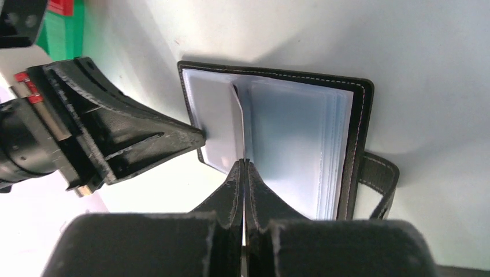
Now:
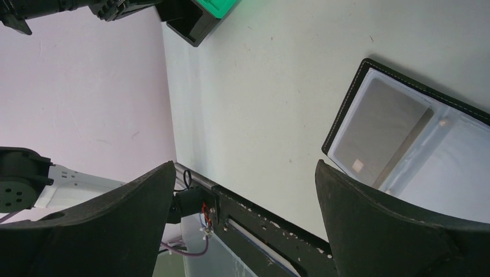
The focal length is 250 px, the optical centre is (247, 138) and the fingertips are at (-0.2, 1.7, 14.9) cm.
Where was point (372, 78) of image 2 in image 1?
[189, 77]
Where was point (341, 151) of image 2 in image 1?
[211, 155]
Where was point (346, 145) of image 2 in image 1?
[209, 148]
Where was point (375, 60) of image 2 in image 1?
[186, 59]
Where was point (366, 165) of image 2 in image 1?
[228, 158]
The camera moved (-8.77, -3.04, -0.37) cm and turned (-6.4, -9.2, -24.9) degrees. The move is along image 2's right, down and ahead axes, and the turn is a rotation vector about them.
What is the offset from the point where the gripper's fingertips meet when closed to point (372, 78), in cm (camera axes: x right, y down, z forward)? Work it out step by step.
Same point in image 1: (189, 77)
Lens distortion: small
Without the rotation = (189, 77) rotated by (6.4, 9.2, 24.9) degrees = (265, 38)
Parallax in x = 265 - 372 = -107 px
Pixels from centre = 265 - 247 = 18 px
Depth = (focal length * move right - pixels from centre * move ahead) / parallax = (250 * (-8.77) - 18 * (-0.37)) / (-107) = (-2192.5 - (-6.66)) / (-107) = -2185.84 / (-107) = 20.4 cm
Right of the camera ≈ 10.4 cm
Down from the camera ≈ -4.9 cm
From the fingertips = (right, down, depth) - fingertips = (10.4, -4.9, 20.4) - (-0.2, 1.7, 14.9) = (10.6, -6.6, 5.5) cm
Between the fingers? no
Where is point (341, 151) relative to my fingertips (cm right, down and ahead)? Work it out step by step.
Same point in image 1: (211, 155)
Lens distortion: small
Without the rotation = (211, 155) rotated by (6.4, 9.2, 24.9) degrees = (252, 120)
Parallax in x = 252 - 341 = -89 px
Pixels from centre = 252 - 247 = 5 px
Depth = (focal length * move right - pixels from centre * move ahead) / parallax = (250 * (-8.77) - 5 * (-0.37)) / (-89) = (-2192.5 - (-1.85)) / (-89) = -2190.65 / (-89) = 24.6 cm
Right of the camera ≈ 9.4 cm
Down from the camera ≈ 1.3 cm
From the fingertips = (right, down, depth) - fingertips = (9.4, 1.3, 24.6) - (-0.2, 1.7, 14.9) = (9.6, -0.4, 9.7) cm
Between the fingers? no
